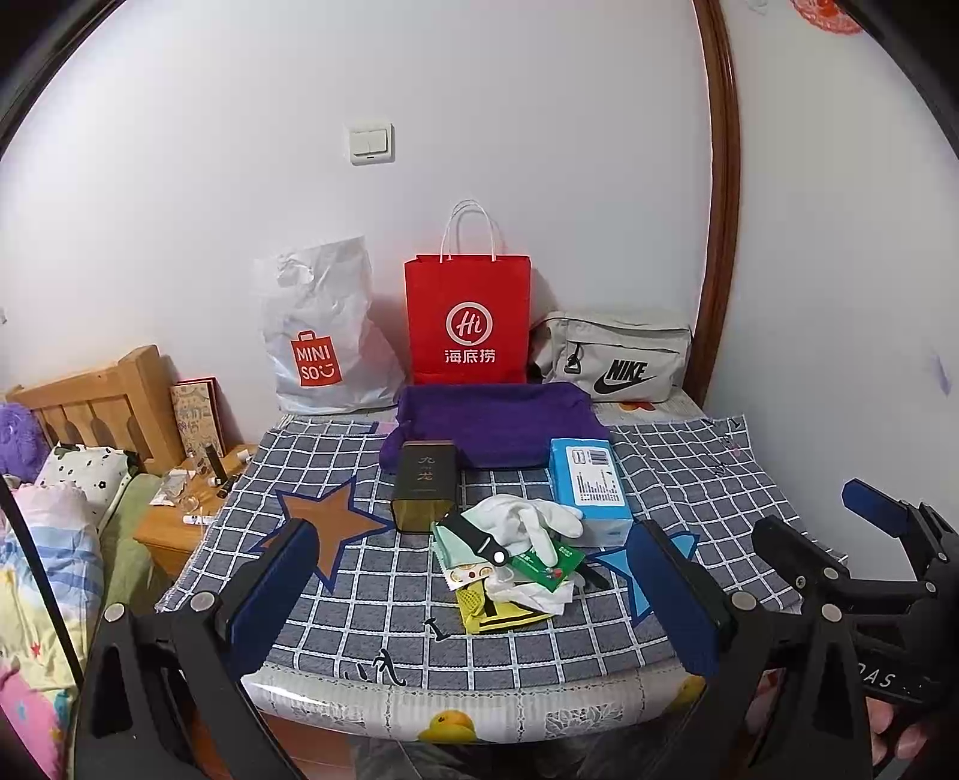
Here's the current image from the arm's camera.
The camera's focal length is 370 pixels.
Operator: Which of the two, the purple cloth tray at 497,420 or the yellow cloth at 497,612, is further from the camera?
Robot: That's the purple cloth tray.
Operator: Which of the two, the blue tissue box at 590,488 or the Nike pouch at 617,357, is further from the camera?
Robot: That's the Nike pouch.
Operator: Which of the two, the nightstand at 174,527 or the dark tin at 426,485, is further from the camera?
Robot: That's the nightstand.
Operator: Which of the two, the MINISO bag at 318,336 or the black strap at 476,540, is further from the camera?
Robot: That's the MINISO bag.
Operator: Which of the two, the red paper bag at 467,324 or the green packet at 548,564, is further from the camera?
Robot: That's the red paper bag.
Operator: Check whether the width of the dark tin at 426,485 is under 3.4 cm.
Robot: No
